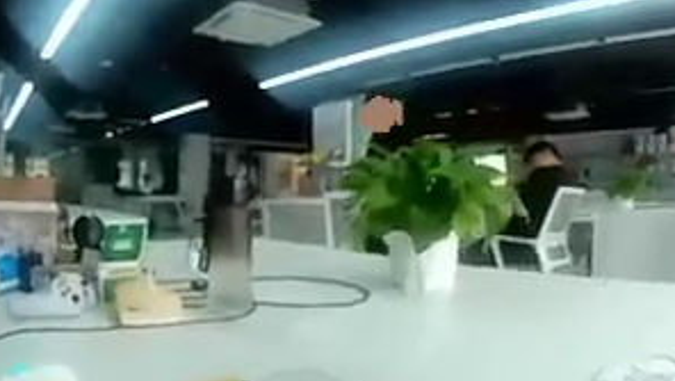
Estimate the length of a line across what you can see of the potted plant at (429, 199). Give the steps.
True size ≈ 24.4 cm
Edge pixels: (386, 243), (471, 157)
Size in the image = √((471 − 386)² + (243 − 157)²) = 121 px
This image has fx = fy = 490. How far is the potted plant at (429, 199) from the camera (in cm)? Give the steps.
Depth = focal length × true size / size in the image = 490 × 24.4 / 121 = 98.8 cm
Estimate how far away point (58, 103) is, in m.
5.380
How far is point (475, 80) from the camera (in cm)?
565.0
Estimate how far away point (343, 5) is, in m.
4.082
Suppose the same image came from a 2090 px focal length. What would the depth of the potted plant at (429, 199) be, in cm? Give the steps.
Depth = focal length × true size / size in the image = 2090 × 24.4 / 121 = 421.5 cm
